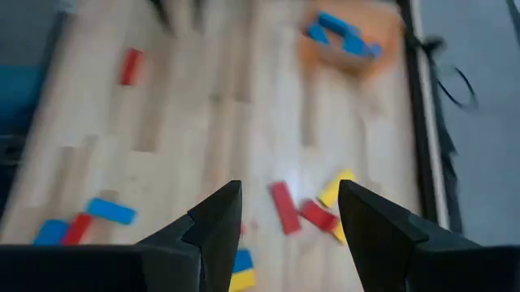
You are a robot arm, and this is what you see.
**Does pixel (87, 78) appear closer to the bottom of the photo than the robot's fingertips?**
no

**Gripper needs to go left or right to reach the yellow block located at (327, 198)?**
right

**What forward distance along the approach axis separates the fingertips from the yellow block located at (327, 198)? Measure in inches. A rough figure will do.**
around 12 inches

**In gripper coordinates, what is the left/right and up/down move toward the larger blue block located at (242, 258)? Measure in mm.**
46 millimeters left, 261 millimeters down

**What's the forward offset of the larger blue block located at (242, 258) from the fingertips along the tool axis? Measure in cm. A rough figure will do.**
around 24 centimeters

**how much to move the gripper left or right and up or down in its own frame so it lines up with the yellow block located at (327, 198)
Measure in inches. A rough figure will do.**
4 inches right, 7 inches down

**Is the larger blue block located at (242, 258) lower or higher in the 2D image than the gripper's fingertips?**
lower

